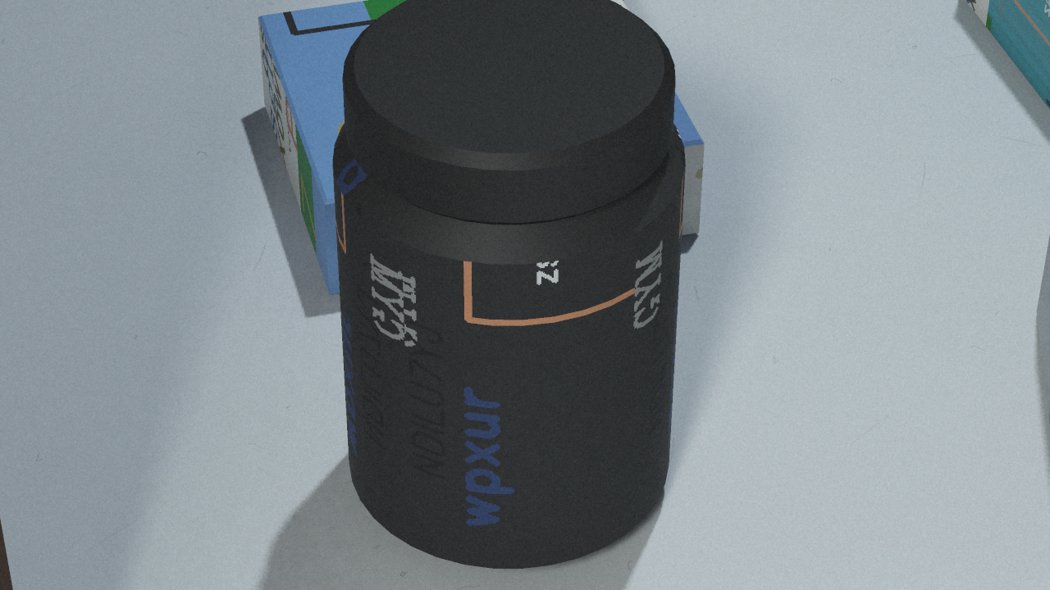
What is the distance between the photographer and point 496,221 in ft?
1.396

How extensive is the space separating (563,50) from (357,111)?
0.128 feet

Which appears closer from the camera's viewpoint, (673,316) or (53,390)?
(673,316)

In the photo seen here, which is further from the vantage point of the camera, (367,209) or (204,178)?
(204,178)

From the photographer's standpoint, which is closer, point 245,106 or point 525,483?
point 525,483

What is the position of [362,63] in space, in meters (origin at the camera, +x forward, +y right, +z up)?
(0.439, -0.028, 0.040)

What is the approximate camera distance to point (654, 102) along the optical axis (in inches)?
16.97

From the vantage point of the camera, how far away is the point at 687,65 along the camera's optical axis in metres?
0.615

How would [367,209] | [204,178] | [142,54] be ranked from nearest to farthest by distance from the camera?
[367,209] < [204,178] < [142,54]

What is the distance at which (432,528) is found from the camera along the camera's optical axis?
0.472 metres

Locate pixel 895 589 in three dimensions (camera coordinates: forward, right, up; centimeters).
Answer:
(47.9, 7.0, -5.6)

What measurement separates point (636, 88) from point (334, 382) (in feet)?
0.397

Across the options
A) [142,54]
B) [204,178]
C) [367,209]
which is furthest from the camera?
[142,54]

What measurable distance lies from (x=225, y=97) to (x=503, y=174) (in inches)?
7.83

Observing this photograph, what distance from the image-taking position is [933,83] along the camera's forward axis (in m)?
0.610

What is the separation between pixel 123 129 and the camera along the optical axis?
594 millimetres

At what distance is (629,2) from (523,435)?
211 millimetres

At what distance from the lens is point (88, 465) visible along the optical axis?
50.5 cm

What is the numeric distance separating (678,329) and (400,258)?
11.7 centimetres

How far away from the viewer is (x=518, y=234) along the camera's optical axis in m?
0.429

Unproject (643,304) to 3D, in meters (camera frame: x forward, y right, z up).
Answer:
(0.448, 0.021, -0.002)

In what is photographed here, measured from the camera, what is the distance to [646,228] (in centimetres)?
43.7

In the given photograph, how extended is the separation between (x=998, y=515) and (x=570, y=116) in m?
0.131
